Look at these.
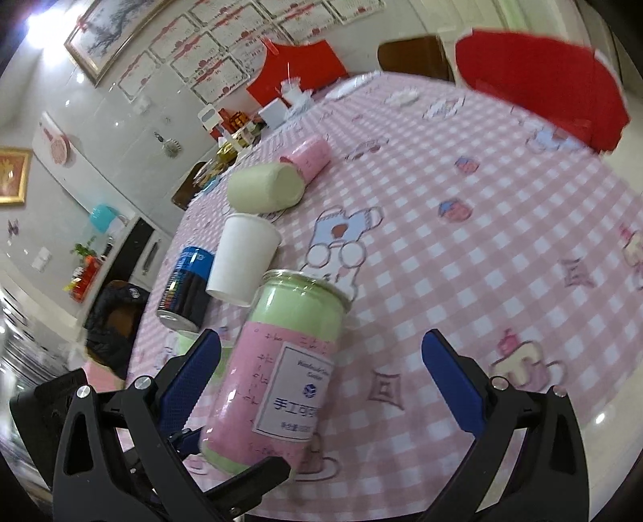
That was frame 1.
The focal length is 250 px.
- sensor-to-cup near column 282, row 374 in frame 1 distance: 12.1 cm
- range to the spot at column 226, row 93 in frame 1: 97.9 cm
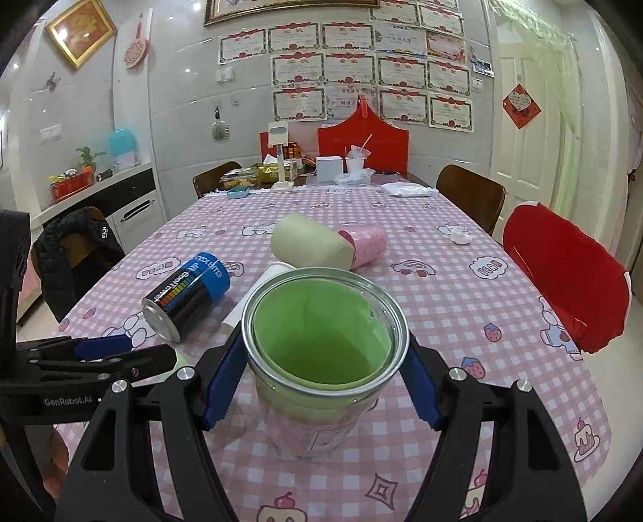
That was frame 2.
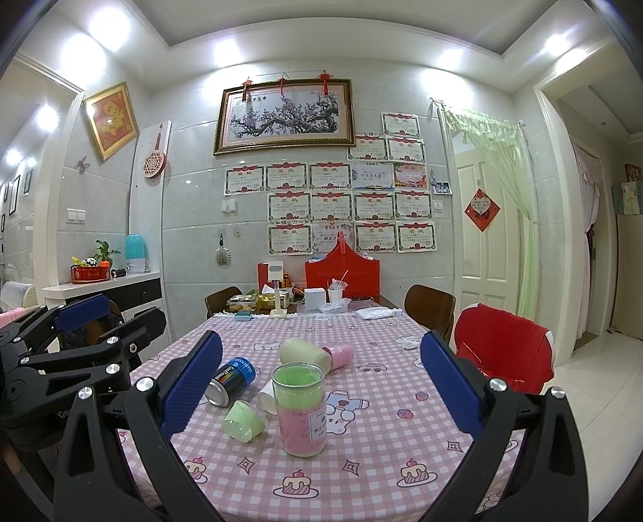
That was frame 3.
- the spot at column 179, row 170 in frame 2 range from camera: 128.1 cm
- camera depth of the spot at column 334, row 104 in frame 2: 107.3 cm
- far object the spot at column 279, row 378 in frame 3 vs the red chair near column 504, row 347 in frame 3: the red chair near column 504, row 347 in frame 3
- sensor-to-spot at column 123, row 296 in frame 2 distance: 31.9 cm
